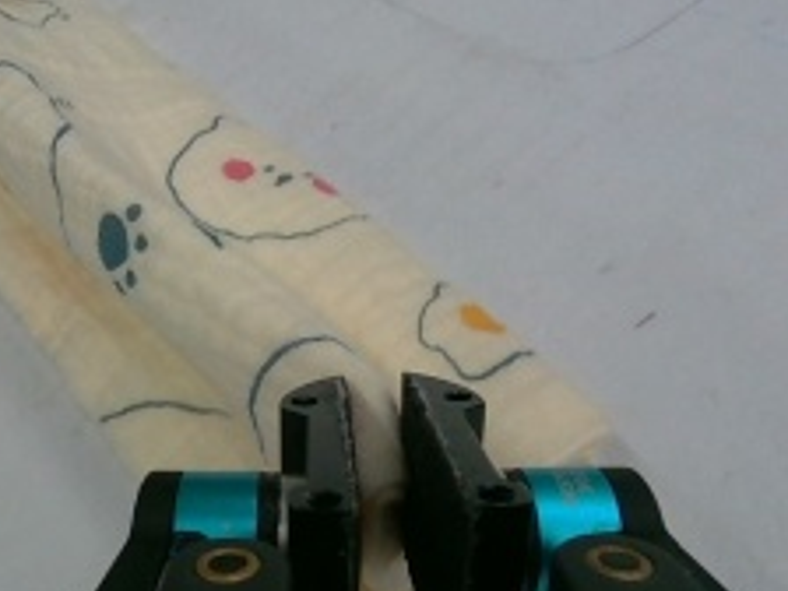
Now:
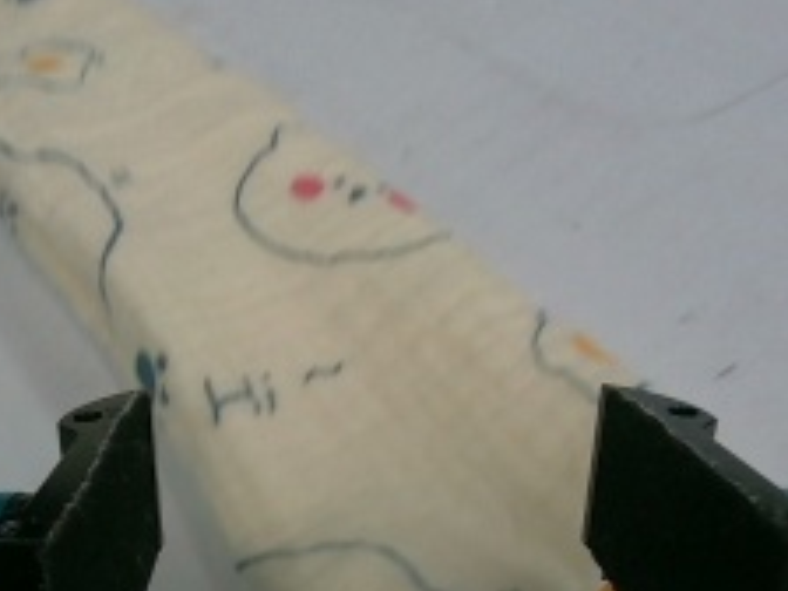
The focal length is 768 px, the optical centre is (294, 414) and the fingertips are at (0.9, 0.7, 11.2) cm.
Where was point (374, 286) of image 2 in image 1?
[286, 263]
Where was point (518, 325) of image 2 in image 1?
[410, 300]
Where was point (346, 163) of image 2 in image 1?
[274, 154]
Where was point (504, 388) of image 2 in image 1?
[384, 364]
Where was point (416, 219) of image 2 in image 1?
[335, 202]
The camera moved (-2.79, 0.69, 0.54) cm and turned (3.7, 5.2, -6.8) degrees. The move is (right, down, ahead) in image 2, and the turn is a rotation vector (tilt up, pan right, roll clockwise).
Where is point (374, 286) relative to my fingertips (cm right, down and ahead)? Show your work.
Match in image 1: (286, 263)
Lens distortion: small
Corrected for the turn = (286, 263) rotated by (-3.7, -5.2, 6.8) degrees = (232, 309)
Shift in x = 232 - 374 = -142 px
Pixels from centre = 232 - 294 = -62 px
Depth = (focal length * move right - pixels from centre * move ahead) / shift = (768 * (-2.79) - (-62) * 0.54) / (-142) = (-2142.72 - (-33.48)) / (-142) = -2109.24 / (-142) = 14.9 cm
Right of the camera = (x - centre x) * depth / focal length = (374 - 294) * 14.9 / 768 = 1.6 cm
Down from the camera = (y - centre y) * depth / focal length = (286 - 414) * 14.9 / 768 = -2.5 cm
From the fingertips = (right, down, depth) - fingertips = (1.6, -2.5, 14.9) - (0.9, 0.7, 11.2) = (0.7, -3.2, 3.7) cm
If I closed now, would that point be between the fingertips? no
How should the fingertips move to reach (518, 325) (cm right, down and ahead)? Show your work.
Match in image 1: (410, 300)
Lens distortion: small
Corrected for the turn = (410, 300) rotated by (-3.7, -5.2, 6.8) degrees = (349, 361)
Shift in x = 349 - 518 = -169 px
Pixels from centre = 349 - 294 = 55 px
Depth = (focal length * move right - pixels from centre * move ahead) / shift = (768 * (-2.79) - 55 * 0.54) / (-169) = (-2142.72 - 29.7) / (-169) = -2172.42 / (-169) = 12.9 cm
Right of the camera = (x - centre x) * depth / focal length = (518 - 294) * 12.9 / 768 = 3.8 cm
Down from the camera = (y - centre y) * depth / focal length = (325 - 414) * 12.9 / 768 = -1.5 cm
From the fingertips = (right, down, depth) - fingertips = (3.8, -1.5, 12.9) - (0.9, 0.7, 11.2) = (2.9, -2.2, 1.7) cm
If I closed now, would that point be between the fingertips? no
